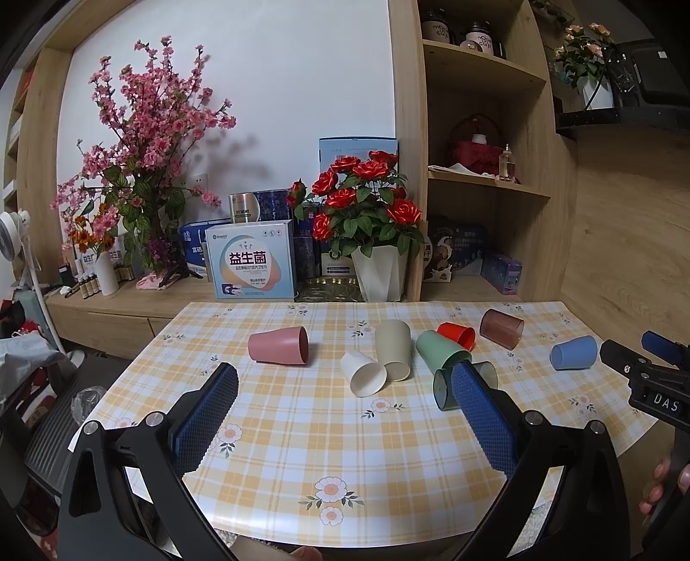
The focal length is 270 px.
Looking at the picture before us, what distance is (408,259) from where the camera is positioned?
28.44 inches

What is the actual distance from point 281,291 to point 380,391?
49.3 centimetres

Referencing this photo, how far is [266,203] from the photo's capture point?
0.813m

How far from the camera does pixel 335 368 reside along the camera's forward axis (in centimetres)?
48.0

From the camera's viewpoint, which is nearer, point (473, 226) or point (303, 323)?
point (303, 323)

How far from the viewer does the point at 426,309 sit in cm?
68.6

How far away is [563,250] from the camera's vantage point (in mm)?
627

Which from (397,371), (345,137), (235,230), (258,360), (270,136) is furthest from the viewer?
(270,136)

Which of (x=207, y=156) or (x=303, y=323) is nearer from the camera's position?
(x=303, y=323)

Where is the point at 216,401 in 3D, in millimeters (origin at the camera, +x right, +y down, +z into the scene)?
(-49, 44, 87)

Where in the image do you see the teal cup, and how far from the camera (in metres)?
[444,389], 0.354 metres

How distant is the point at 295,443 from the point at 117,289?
1167mm

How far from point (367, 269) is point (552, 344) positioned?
0.534 metres

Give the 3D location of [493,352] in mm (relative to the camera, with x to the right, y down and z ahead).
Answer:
(324, 141, 497)

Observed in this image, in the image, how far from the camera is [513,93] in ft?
1.924

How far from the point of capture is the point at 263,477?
0.267m

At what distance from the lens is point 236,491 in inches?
9.45

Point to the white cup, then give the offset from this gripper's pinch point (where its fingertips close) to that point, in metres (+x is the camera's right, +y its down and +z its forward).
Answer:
[363, 373], offset (0.032, 0.103, 0.274)

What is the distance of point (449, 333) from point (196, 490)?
51.1 cm
